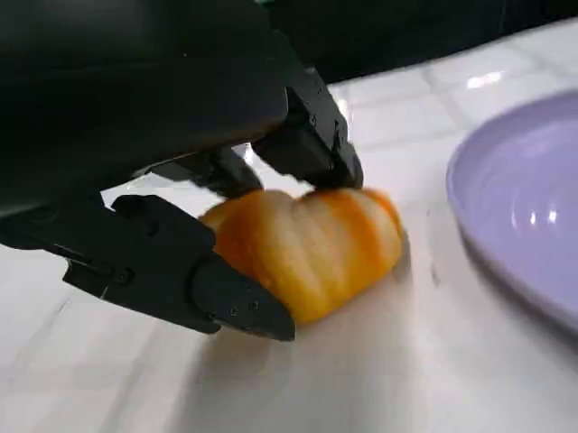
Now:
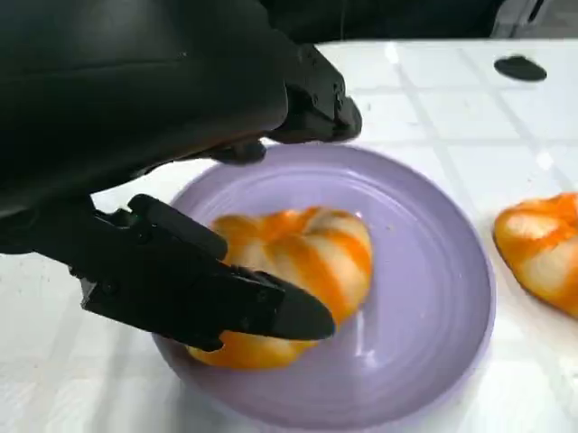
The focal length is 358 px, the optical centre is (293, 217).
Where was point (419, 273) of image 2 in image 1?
out of view
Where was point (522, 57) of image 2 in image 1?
out of view
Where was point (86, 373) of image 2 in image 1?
[415, 380]
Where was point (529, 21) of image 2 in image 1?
out of view
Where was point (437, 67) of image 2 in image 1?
out of view
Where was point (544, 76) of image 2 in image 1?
out of view
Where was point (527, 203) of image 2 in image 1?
out of view
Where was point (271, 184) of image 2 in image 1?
[559, 145]
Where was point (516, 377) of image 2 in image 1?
out of view
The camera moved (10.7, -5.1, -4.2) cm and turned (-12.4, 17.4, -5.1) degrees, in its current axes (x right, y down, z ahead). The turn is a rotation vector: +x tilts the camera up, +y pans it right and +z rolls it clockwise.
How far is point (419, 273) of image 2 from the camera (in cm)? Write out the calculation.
Same point in image 1: out of view, so can't triangulate
Estimated depth: about 22.0 cm
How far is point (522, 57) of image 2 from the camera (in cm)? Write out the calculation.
Same point in image 1: out of view, so can't triangulate
Estimated depth: about 43.5 cm
